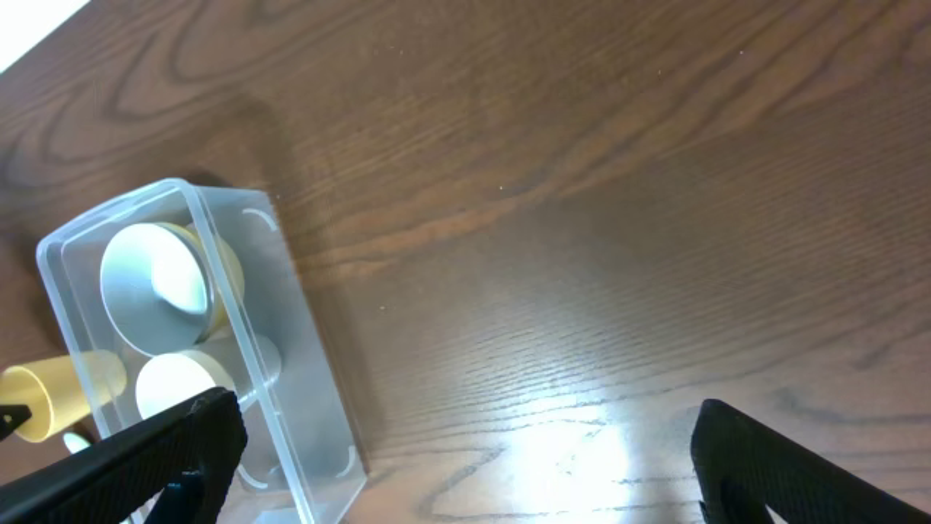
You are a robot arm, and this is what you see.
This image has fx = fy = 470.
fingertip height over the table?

I'd estimate 27.8 cm.

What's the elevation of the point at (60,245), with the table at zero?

Its height is 9.3 cm.

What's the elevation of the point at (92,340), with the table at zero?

Its height is 8.5 cm.

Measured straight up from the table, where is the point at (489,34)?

It's 0.0 cm up.

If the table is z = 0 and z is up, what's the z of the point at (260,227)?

Its height is 2.0 cm.

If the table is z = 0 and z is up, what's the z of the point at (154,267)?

Its height is 3.6 cm.

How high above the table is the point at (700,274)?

It's 0.0 cm up.

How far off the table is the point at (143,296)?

Its height is 3.9 cm.

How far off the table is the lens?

It's 36.2 cm up.

